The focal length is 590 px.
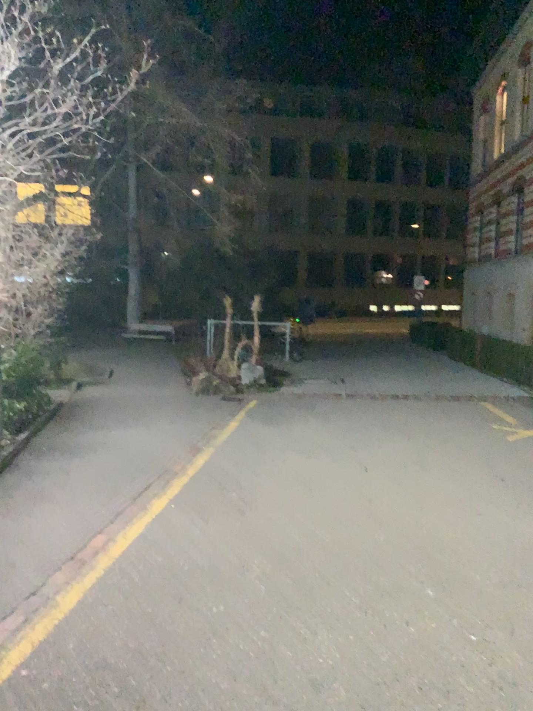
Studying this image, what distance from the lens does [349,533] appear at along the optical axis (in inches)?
165

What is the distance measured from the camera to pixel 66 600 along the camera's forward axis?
327 cm

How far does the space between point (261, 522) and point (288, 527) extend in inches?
9.4

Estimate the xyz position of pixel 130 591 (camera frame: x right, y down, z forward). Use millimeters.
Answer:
(-767, 1387, 3363)

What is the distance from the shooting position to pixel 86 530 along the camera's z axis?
4254 mm

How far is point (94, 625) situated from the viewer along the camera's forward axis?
3.01 m

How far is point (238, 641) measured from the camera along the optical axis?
284 cm

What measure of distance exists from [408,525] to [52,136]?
387 centimetres

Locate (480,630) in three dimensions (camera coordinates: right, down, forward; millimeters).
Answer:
(1060, 1394, 2916)

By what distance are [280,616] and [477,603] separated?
1076 mm

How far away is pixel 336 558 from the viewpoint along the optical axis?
3.79 metres

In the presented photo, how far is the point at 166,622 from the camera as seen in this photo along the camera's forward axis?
3031 mm

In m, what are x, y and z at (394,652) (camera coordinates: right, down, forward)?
(0.60, 1.41, 2.74)

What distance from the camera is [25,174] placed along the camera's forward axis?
4.50 m

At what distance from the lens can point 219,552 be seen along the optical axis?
3896mm
